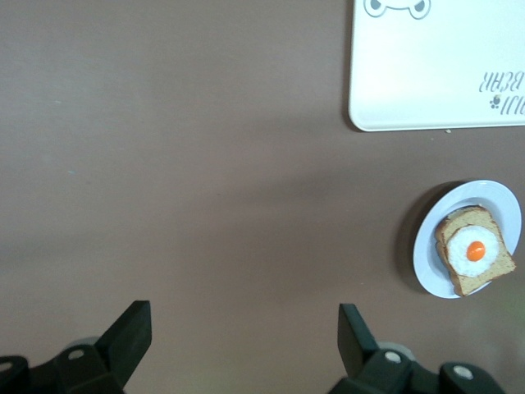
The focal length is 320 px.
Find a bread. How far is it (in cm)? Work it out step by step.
Location: (472, 215)
Opposite edges: (443, 260), (501, 235)
Size in pixels = √((501 − 443)² + (260 − 235)²) = 63 px
True size ≈ 11.4 cm
Distance from the camera = focal length × true size ÷ size in pixels = 320 × 11.4 ÷ 63 = 57.9 cm
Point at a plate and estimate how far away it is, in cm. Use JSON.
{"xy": [489, 194], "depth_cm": 53.3}
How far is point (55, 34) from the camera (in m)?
0.359
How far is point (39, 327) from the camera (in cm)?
44.5
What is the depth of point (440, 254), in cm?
55.5
